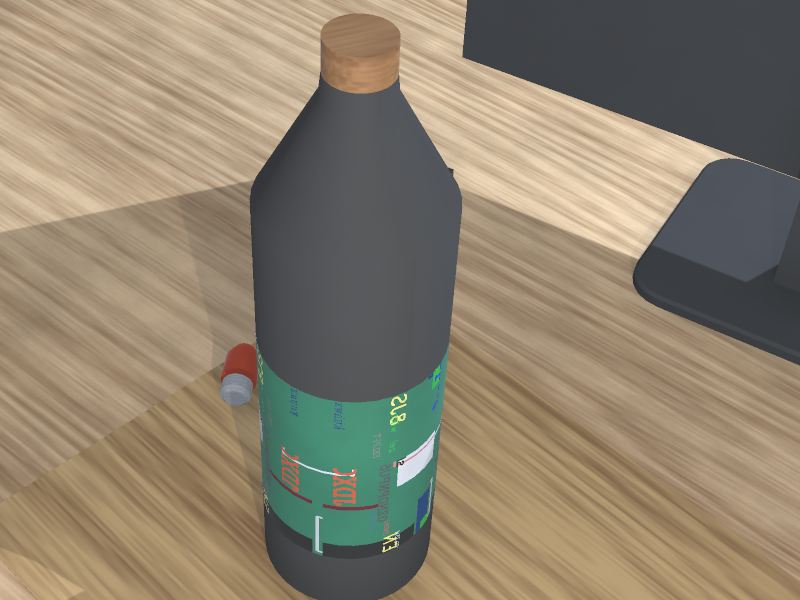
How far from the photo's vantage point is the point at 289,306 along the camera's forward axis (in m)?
0.542

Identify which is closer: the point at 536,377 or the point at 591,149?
the point at 536,377

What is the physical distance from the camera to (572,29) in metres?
0.852

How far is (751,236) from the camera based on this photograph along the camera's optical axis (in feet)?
2.907

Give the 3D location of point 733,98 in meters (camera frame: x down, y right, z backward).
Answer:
(-0.125, 0.207, -0.820)

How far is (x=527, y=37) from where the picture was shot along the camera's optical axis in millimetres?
874

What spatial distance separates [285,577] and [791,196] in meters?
0.460

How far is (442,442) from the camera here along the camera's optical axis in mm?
757

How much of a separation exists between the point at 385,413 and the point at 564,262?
32.6 centimetres

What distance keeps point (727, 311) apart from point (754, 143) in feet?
0.351

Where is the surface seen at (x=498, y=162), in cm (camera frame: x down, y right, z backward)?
(-9.9, 7.1, -94.9)

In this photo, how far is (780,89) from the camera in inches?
31.46

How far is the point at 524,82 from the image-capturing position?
1.023m

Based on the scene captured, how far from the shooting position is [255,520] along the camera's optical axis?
0.712m

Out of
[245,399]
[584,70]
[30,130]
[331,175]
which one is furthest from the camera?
[30,130]

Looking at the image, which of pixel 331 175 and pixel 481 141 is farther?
pixel 481 141

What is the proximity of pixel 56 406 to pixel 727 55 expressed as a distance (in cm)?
45.2
